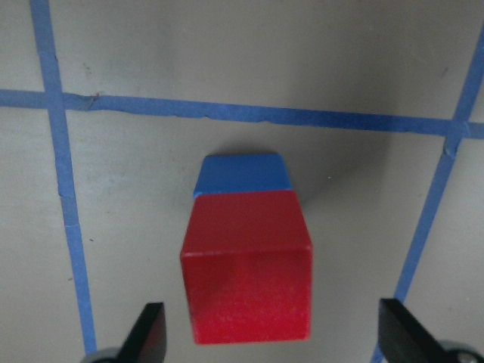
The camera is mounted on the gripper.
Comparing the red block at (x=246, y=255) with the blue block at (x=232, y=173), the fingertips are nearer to the red block.
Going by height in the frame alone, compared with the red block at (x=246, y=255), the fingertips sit lower.
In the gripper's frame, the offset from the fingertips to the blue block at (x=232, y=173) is 0.7 inches to the left, 2.3 inches up and 1.5 inches forward.
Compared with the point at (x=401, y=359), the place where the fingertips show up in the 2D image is higher.
